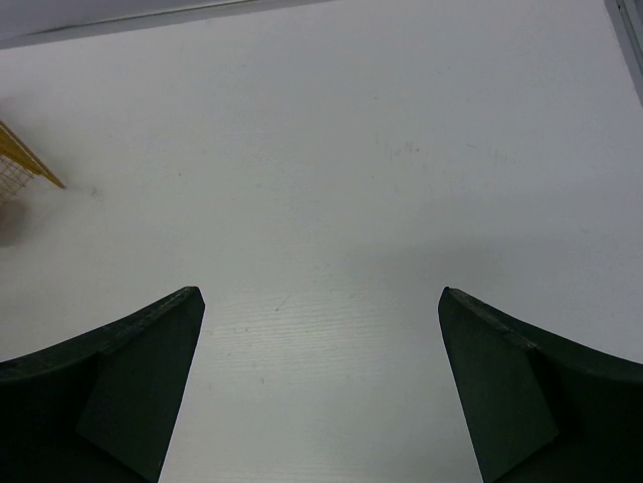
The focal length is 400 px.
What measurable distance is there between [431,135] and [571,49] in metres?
0.197

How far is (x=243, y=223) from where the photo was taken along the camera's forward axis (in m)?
0.440

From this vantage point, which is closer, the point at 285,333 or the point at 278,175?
the point at 285,333

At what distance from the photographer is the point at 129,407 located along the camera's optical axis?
96mm

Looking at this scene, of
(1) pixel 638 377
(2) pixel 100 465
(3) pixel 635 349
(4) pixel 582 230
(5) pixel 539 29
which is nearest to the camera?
(1) pixel 638 377

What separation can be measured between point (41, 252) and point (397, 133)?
44.4 centimetres

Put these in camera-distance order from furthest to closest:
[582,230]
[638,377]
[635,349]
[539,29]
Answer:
1. [539,29]
2. [582,230]
3. [635,349]
4. [638,377]

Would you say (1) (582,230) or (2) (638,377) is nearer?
(2) (638,377)

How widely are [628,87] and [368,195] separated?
0.308m

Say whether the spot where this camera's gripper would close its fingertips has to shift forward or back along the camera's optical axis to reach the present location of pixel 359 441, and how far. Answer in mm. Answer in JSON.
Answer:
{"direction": "forward", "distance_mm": 197}

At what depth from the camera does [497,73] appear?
1.503 ft

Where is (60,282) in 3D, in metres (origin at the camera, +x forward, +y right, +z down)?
(0.452, -0.296, 0.049)

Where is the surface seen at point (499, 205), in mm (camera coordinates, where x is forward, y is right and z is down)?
(401, 185, -35)

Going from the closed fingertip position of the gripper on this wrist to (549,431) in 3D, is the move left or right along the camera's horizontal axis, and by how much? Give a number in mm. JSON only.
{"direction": "right", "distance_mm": 44}

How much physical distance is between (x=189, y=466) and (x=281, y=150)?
340 mm

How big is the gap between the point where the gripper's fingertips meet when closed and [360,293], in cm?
24.8

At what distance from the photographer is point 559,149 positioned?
1.351 ft

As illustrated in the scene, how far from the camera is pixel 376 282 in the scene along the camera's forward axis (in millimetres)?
393

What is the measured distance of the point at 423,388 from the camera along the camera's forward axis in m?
0.352

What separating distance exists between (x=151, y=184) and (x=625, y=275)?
0.509 metres

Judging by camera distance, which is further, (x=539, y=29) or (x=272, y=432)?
(x=539, y=29)

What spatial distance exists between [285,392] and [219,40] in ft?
1.545

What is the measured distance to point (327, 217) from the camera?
0.426 m

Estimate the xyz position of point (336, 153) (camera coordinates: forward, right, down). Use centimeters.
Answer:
(45.3, 2.1, -9.9)

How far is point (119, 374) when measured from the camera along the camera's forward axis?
0.092 meters

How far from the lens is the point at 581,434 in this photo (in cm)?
6.5

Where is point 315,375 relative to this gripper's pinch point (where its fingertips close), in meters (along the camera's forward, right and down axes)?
(0.222, -0.002, 0.107)
